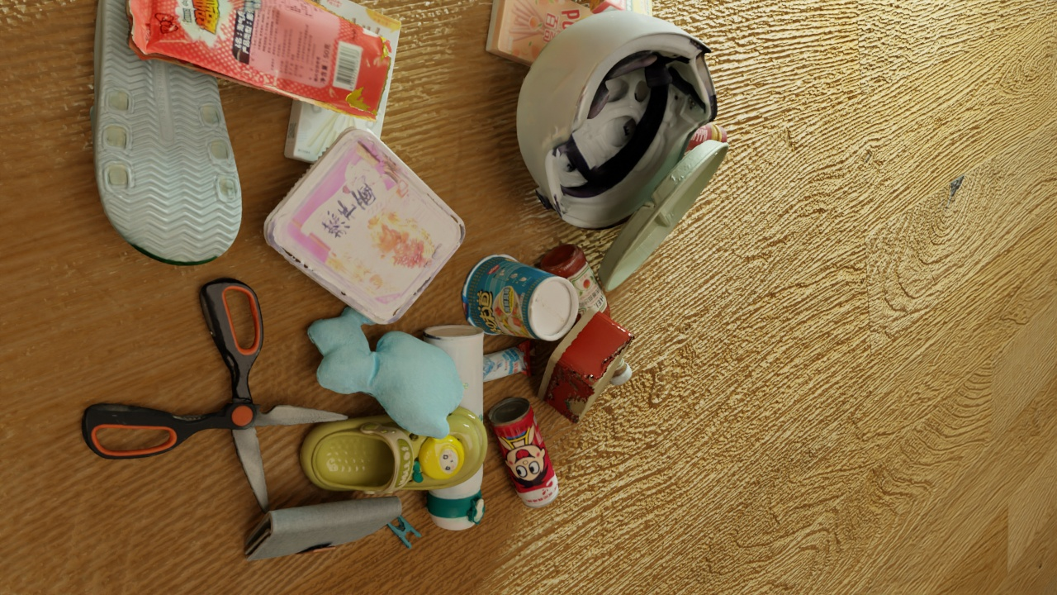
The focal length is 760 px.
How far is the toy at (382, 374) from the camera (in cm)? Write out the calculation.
Edges: (307, 331), (460, 400)
Real size: about 16.9 cm
Size in pixels = sqrt((460 - 307)^2 + (400 - 331)^2) = 168 px
Depth = focal length * real size / size in pixels = 760 * 16.9 / 168 = 76.5 cm
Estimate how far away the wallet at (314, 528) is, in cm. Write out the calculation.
Edges: (248, 537), (402, 511)
Real size: about 15.5 cm
Size in pixels = sqrt((402 - 248)^2 + (537 - 511)^2) = 156 px
Depth = focal length * real size / size in pixels = 760 * 15.5 / 156 = 75.5 cm
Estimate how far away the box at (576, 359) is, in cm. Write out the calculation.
Edges: (540, 398), (624, 328)
Real size: about 12.9 cm
Size in pixels = sqrt((624 - 540)^2 + (398 - 328)^2) = 109 px
Depth = focal length * real size / size in pixels = 760 * 12.9 / 109 = 89.9 cm
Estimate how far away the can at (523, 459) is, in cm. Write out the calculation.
Edges: (504, 399), (545, 505)
Real size: about 13.9 cm
Size in pixels = sqrt((545 - 504)^2 + (505 - 399)^2) = 114 px
Depth = focal length * real size / size in pixels = 760 * 13.9 / 114 = 92.7 cm
